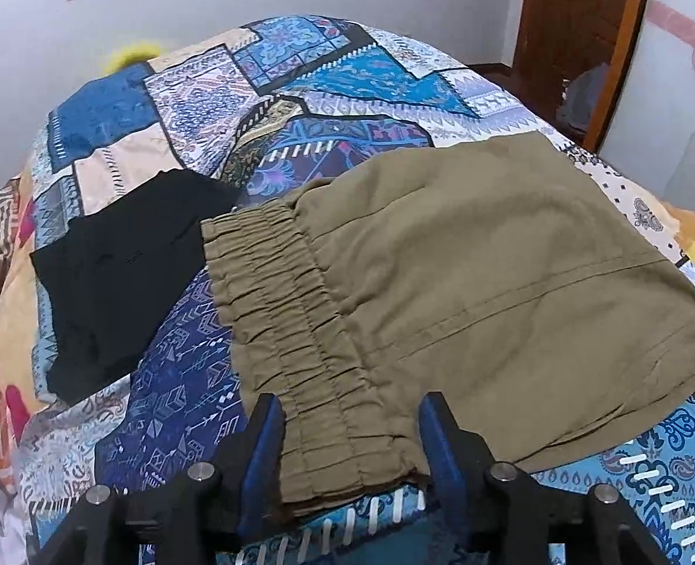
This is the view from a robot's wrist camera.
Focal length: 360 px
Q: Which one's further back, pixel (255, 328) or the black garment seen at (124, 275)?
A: the black garment seen at (124, 275)
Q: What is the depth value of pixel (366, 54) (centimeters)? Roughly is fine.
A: 54 cm
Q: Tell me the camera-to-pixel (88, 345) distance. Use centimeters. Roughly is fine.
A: 27 cm
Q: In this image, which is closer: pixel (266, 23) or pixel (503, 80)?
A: pixel (266, 23)
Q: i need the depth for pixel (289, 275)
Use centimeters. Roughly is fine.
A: 16 cm
